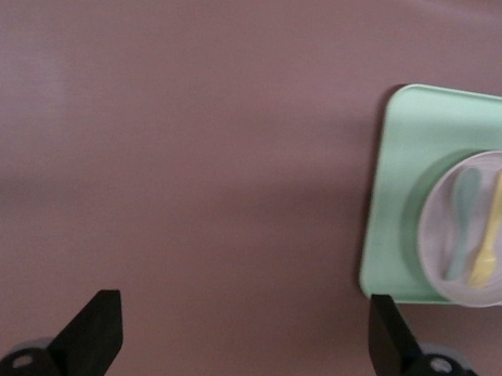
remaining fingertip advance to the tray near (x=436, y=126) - 34.6 cm
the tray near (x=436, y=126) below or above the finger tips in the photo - above
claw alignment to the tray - right: 20.6 cm / up: 7.1 cm
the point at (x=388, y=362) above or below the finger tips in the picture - below
